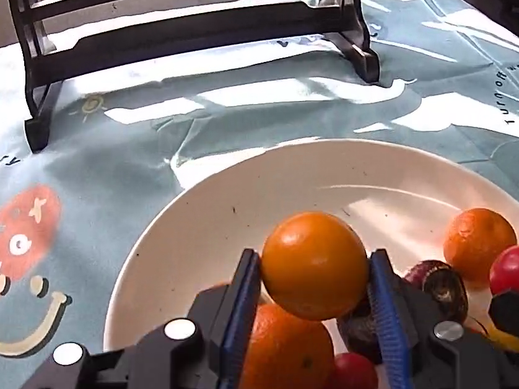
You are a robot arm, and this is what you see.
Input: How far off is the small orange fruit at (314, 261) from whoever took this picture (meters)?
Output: 0.11
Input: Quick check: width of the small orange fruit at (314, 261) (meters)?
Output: 0.03
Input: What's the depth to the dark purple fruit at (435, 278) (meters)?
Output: 0.19
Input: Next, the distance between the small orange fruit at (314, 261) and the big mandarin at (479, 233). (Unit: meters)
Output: 0.13
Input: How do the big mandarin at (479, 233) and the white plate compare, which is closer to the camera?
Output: big mandarin
